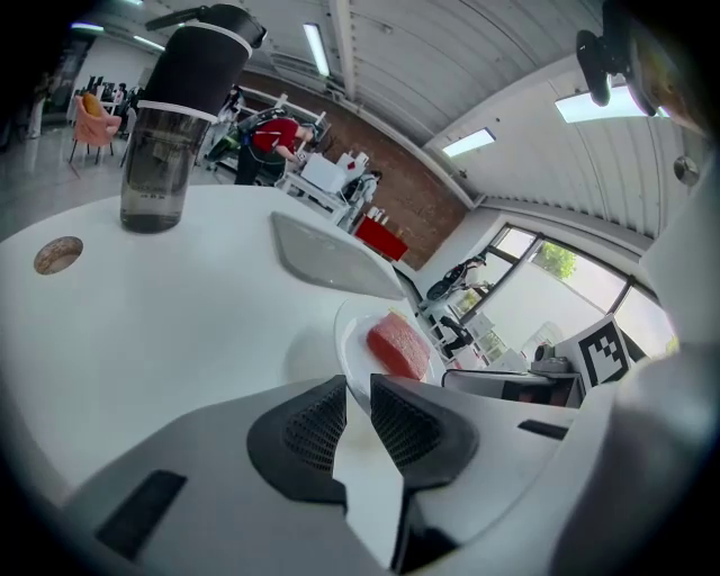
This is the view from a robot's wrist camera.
- Which is farther from the spot the photo was taken from, the surface at <459, 219> or the surface at <495, 212>?
A) the surface at <495, 212>
B) the surface at <459, 219>
- B) the surface at <459, 219>
- So which is further, the surface at <426, 329> or the surface at <473, 187>?
A) the surface at <473, 187>
B) the surface at <426, 329>
- A) the surface at <473, 187>
- Estimate depth: the surface at <431, 156>.
A) 5.48 m
B) 2.95 m
C) 10.17 m
- B) 2.95 m
- The surface at <384, 209> — depth?
A) 2.62 m
B) 1.86 m
C) 3.69 m
D) 1.32 m
- C) 3.69 m
- At what distance from the camera does the surface at <403, 155> appear?
A) 3.11 m
B) 0.47 m
C) 0.88 m
D) 1.66 m
- A) 3.11 m
- How far are the surface at <431, 156> and the surface at <384, 209> from each other?
A) 2.84 m
B) 0.89 m
C) 1.59 m
- C) 1.59 m
- If you measured straight from the surface at <426, 329> to the surface at <459, 219> with a ruler, what would you get?
A) 3.03 m
B) 5.99 m
- A) 3.03 m
